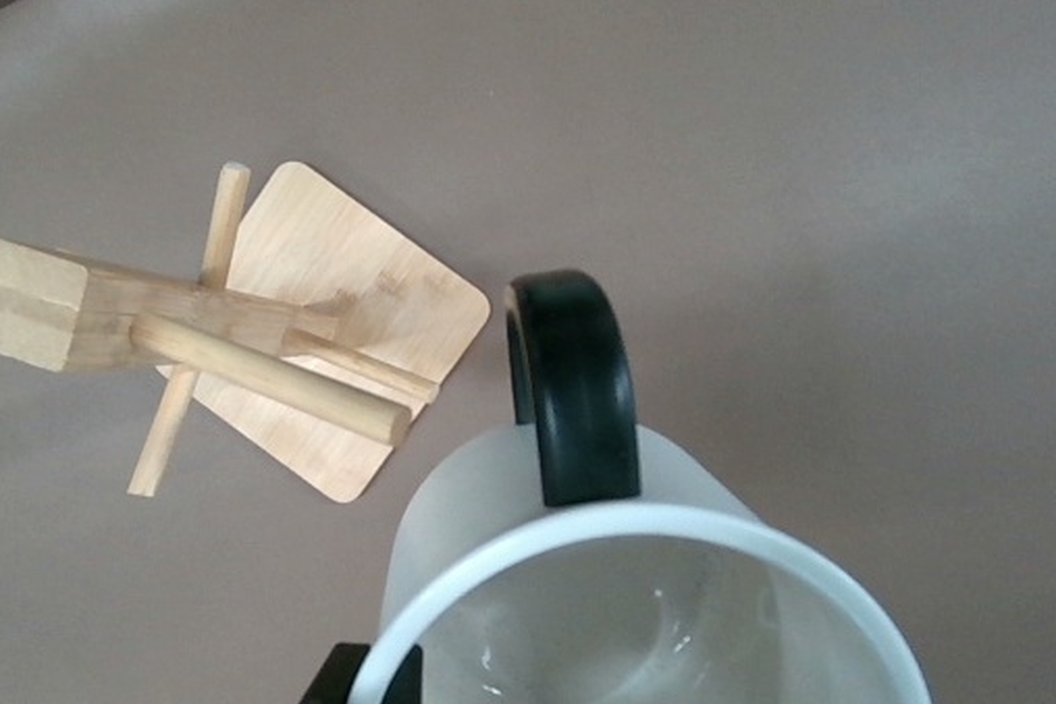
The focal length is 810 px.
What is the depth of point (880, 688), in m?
0.135
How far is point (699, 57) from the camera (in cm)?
48.5
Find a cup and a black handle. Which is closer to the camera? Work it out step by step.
Cup: at (599, 603), depth ≈ 20.8 cm
Black handle: at (566, 347), depth ≈ 12.8 cm
Compare the depths: 12.8 < 20.8
Closer to the camera: black handle
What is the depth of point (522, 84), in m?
0.494
